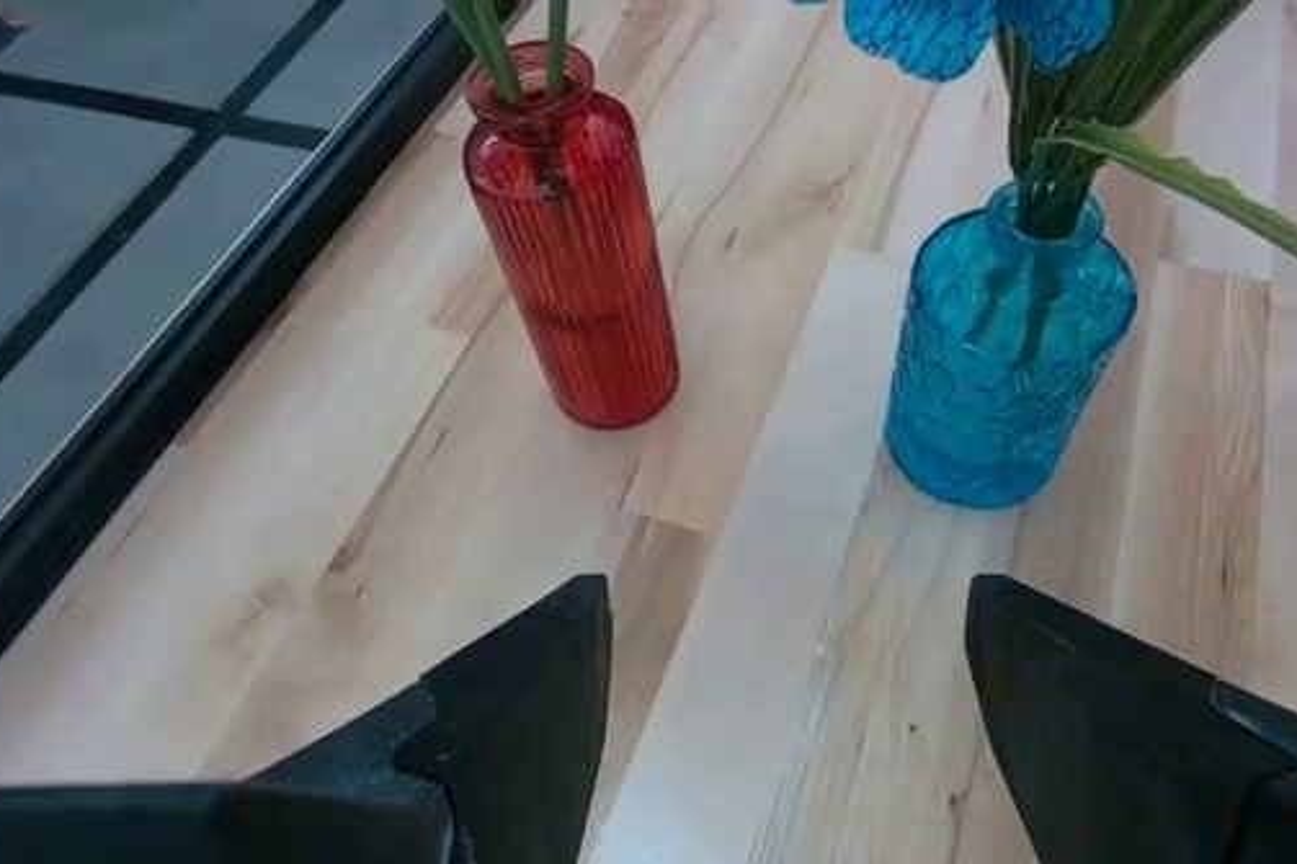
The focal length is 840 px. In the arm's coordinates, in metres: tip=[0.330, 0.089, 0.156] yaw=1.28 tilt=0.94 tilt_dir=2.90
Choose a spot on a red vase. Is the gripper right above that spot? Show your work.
Red vase: at (576, 246)
Spot straight below the gripper: (783, 847)
Error right in the picture ≈ -0.057 m
Error up in the picture ≈ 0.152 m
Picture right, in the arm's axes = (cos(yaw), sin(yaw)) = (cos(1.28), sin(1.28)) = (0.287, 0.958)
Picture up, in the arm's axes = (-sin(yaw), cos(yaw)) = (-0.958, 0.287)
Move = error right · picture right + error up · picture up = -0.057 · (0.287, 0.958) + 0.152 · (-0.958, 0.287) = (-0.162, -0.011) m
New position = tip + move = (0.330, 0.089) + (-0.162, -0.011) = (0.168, 0.078) m
Length of the move = √((-0.162)² + (-0.011)²) = 0.162 m
Lined up (within 0.02 m)? 0.162 ≥ 0.02, so no
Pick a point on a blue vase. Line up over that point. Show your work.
Blue vase: at (1004, 349)
Spot straight below the gripper: (783, 847)
Error right in the picture ≈ 0.065 m
Error up in the picture ≈ 0.113 m
Picture right, in the arm's axes = (cos(yaw), sin(yaw)) = (cos(1.28), sin(1.28)) = (0.287, 0.958)
Picture up, in the arm's axes = (-sin(yaw), cos(yaw)) = (-0.958, 0.287)
Move = error right · picture right + error up · picture up = 0.065 · (0.287, 0.958) + 0.113 · (-0.958, 0.287) = (-0.090, 0.095) m
New position = tip + move = (0.330, 0.089) + (-0.090, 0.095) = (0.240, 0.184) m
Length of the move = √((-0.090)² + 0.095²) = 0.131 m
Lined up before moving (within 0.02 m)? 0.131 ≥ 0.02, so no
